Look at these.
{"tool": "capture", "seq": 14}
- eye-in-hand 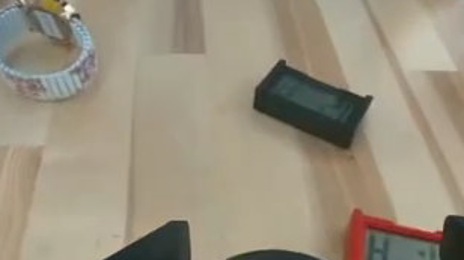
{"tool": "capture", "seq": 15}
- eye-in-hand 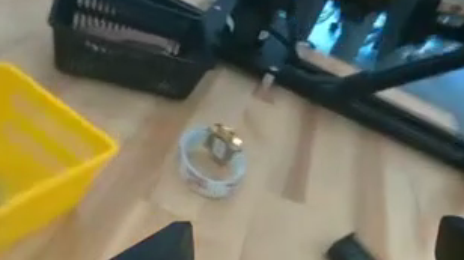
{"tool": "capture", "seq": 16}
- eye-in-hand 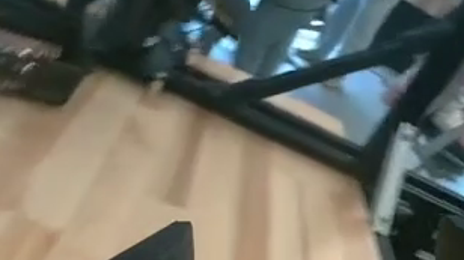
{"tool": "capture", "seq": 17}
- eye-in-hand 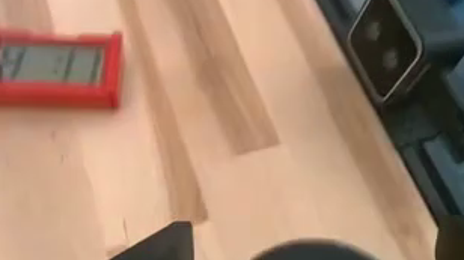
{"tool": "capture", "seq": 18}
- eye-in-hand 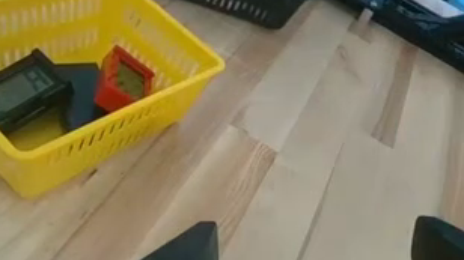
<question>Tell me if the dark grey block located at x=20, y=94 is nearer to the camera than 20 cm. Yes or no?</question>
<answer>no</answer>
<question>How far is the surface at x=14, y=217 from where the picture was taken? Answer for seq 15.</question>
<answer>28.1 cm</answer>
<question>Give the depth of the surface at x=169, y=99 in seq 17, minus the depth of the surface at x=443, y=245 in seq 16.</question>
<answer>14.3 cm</answer>
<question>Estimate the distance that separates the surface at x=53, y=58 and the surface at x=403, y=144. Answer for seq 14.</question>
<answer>21.9 cm</answer>
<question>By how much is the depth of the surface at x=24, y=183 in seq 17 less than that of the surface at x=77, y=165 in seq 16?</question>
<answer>23.4 cm</answer>
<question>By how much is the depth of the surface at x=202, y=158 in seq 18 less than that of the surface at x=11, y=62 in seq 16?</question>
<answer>11.1 cm</answer>
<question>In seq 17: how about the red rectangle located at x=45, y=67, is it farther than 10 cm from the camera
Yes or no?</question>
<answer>yes</answer>
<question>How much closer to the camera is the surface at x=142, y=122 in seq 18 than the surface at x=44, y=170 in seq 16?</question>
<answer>11.3 cm</answer>
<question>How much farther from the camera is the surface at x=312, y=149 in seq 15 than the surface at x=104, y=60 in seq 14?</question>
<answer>22.2 cm</answer>
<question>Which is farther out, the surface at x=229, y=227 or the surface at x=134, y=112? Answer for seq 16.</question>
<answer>the surface at x=134, y=112</answer>
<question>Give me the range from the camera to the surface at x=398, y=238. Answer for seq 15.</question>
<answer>46.4 cm</answer>
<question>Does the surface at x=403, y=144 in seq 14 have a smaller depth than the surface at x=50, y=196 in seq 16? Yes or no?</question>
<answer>yes</answer>
